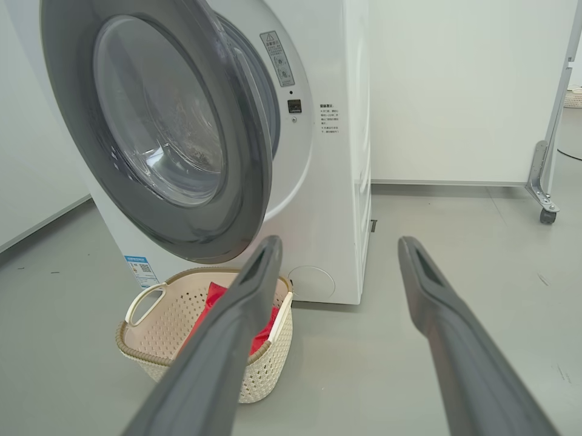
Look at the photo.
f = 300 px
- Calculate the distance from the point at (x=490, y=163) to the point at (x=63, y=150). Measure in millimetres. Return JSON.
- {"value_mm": 1636}
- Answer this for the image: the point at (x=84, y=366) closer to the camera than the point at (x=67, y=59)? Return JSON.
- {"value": false}
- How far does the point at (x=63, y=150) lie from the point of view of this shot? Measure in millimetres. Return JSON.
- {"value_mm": 1296}
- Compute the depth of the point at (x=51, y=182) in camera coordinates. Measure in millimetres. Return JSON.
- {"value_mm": 1244}
